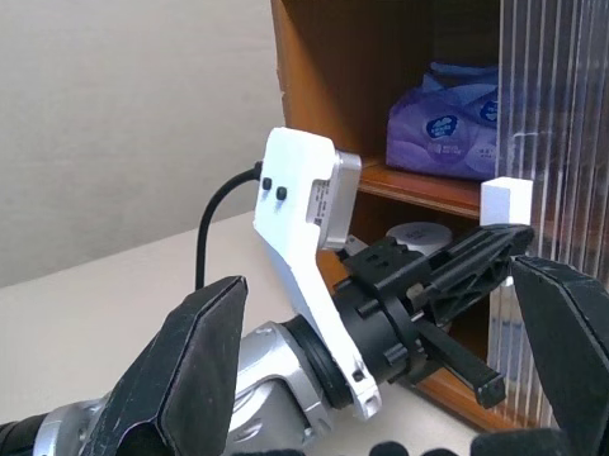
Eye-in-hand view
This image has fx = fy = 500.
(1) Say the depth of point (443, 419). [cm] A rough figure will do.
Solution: around 32 centimetres
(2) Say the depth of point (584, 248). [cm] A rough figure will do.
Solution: around 25 centimetres
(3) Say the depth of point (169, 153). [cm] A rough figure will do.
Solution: around 85 centimetres
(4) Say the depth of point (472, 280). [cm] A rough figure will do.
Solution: around 22 centimetres
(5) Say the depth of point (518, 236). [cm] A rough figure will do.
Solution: around 24 centimetres
